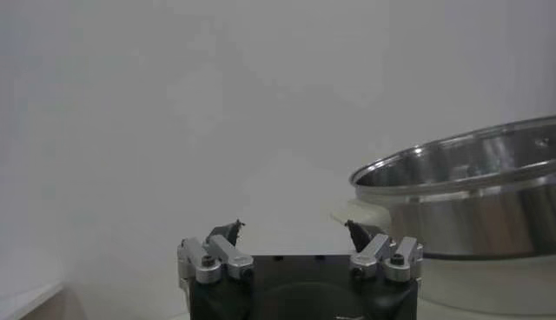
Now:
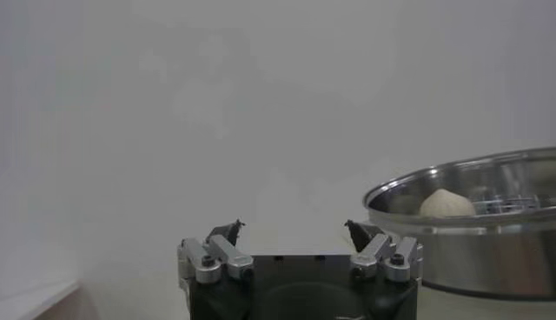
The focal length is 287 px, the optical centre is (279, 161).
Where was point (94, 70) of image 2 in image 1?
[70, 63]
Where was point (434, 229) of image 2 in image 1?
[420, 197]
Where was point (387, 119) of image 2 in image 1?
[371, 104]
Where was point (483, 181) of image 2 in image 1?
[465, 158]
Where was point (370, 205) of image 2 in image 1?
[357, 183]
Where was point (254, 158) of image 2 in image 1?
[240, 148]
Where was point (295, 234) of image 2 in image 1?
[285, 222]
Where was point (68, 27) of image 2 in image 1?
[39, 18]
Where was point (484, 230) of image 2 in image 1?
[467, 193]
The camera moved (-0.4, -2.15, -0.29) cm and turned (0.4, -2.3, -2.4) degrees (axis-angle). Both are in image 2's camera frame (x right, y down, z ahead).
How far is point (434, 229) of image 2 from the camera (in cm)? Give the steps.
Same point in image 1: (420, 197)
Lens distortion: small
With the camera's turn undone = (420, 197) rotated by (-0.4, 2.3, 2.4) degrees = (433, 206)
Parallax in y = 206 − 229 = -23 px
Pixels from centre = 206 − 161 = 45 px
Depth = (focal length × move down − pixels from centre × move ahead) ÷ parallax = (287 × (-2.15) − 45 × (-0.29)) ÷ (-23) = (-617.05 − (-13.05)) ÷ (-23) = -604 ÷ (-23) = 26.3 cm
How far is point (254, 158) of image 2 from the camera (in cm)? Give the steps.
Same point in image 1: (240, 148)
Lens distortion: small
With the camera's turn undone = (240, 148) rotated by (-0.4, 2.3, 2.4) degrees = (252, 149)
Parallax in y = 149 − 158 = -9 px, too small to triangulate
Depth by eye ≈ 64.8 cm
